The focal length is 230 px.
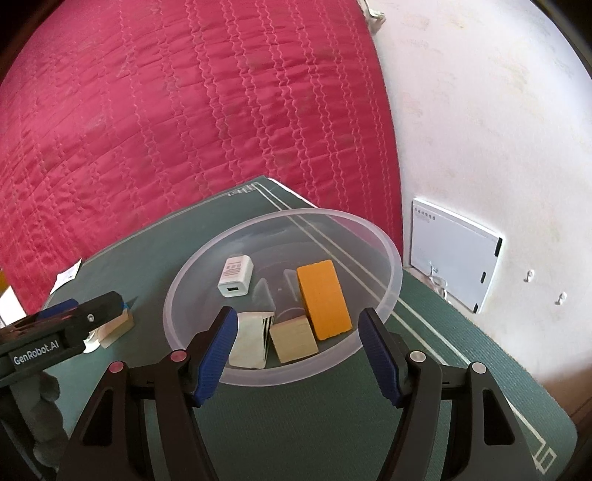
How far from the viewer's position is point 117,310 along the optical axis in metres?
0.123

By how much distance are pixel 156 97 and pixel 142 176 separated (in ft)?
0.727

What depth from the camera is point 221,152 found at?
552 millimetres

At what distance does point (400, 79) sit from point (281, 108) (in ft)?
1.447

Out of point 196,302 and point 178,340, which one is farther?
point 196,302

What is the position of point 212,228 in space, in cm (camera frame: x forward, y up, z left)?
(39.9, 4.0, 15.4)

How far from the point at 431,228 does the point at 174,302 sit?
84.7 centimetres

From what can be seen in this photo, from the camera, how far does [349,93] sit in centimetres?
58.6

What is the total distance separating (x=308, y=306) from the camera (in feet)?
0.558

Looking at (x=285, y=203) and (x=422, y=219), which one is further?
(x=422, y=219)

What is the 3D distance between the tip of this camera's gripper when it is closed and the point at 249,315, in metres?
0.053

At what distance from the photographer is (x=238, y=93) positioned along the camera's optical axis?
0.491 m

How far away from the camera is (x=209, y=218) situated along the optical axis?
0.450 meters

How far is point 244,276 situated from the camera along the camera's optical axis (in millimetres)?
228

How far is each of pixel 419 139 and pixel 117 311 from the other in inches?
34.14

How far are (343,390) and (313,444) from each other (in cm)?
4.4

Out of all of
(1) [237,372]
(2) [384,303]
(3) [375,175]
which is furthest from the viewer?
(3) [375,175]

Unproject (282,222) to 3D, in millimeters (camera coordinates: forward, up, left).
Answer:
(299, 36, 19)

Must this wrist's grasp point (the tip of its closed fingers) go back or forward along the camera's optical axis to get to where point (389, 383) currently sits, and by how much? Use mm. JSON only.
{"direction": "back", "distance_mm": 63}

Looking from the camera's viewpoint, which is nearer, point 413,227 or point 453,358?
point 453,358

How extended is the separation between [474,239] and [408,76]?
0.579 m

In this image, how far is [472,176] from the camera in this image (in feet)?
1.665

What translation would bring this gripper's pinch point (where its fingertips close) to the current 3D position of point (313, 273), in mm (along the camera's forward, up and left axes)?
(47, 19, -12)

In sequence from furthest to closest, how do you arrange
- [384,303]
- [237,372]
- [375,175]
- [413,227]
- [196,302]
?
1. [413,227]
2. [375,175]
3. [196,302]
4. [384,303]
5. [237,372]

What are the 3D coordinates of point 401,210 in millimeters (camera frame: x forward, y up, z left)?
(872, 166, -436)

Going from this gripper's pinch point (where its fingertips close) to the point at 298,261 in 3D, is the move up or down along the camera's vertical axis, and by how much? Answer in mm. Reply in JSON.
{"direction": "up", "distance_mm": 24}

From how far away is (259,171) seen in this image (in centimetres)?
61.1
